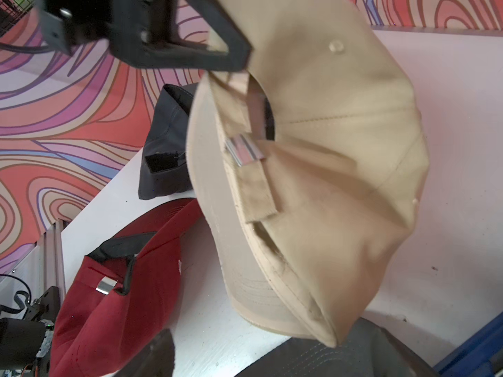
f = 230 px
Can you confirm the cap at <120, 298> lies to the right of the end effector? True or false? false
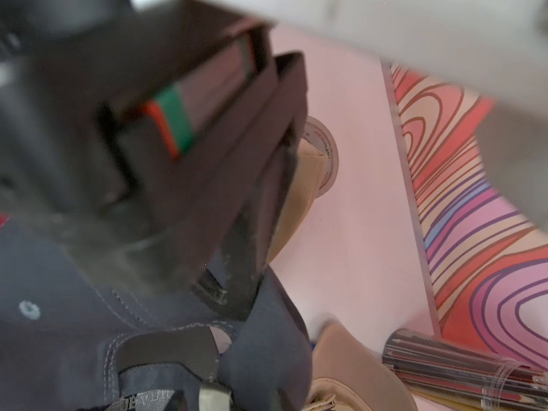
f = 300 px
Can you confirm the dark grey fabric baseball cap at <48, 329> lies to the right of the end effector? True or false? false
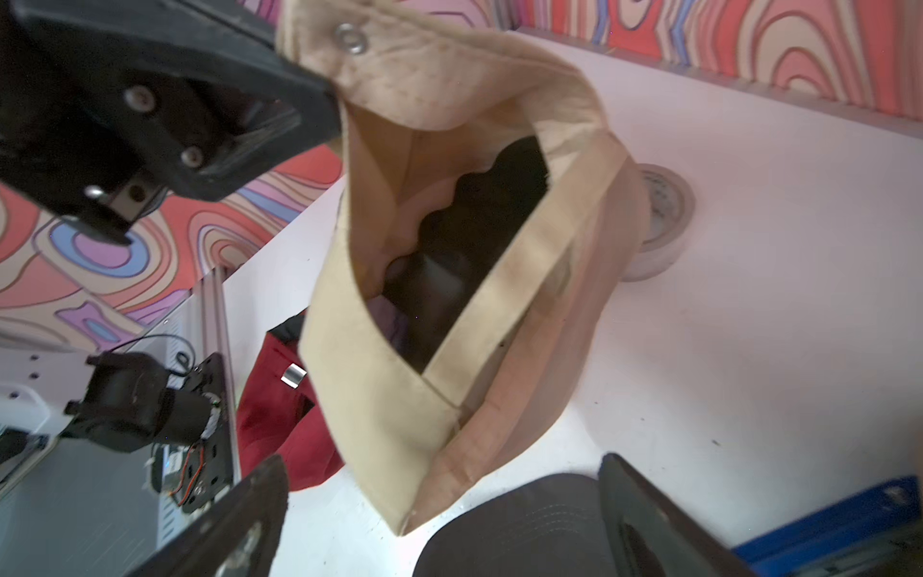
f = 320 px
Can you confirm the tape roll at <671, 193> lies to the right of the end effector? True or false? true
